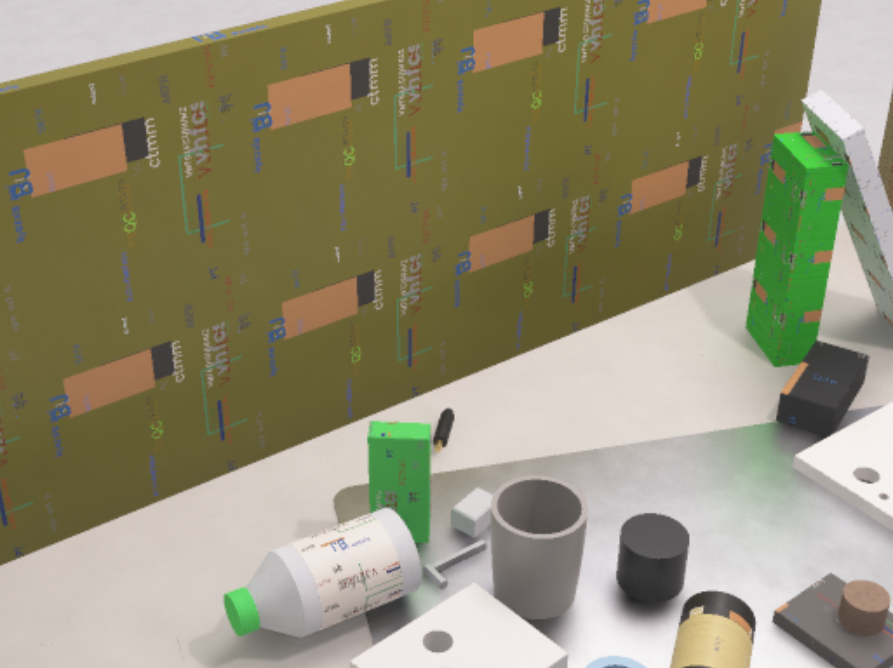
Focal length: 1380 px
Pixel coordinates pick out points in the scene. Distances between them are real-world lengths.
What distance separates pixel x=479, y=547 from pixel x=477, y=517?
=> 22 millimeters
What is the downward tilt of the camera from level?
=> 33 deg
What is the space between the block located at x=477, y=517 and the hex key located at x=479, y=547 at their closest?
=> 8 millimeters
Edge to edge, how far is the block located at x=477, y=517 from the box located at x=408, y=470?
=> 15 millimeters
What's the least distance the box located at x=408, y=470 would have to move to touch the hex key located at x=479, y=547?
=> 23 millimeters
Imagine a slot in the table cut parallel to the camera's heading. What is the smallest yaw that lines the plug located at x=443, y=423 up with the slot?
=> 10 deg
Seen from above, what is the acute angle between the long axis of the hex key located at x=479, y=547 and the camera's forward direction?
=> 53 deg
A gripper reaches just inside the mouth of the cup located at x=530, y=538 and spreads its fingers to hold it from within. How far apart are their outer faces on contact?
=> 57 millimeters
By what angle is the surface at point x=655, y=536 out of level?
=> 0 deg
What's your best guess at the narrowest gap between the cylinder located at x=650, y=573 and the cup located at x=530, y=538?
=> 28 millimeters
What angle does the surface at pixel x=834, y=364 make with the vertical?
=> 90 deg
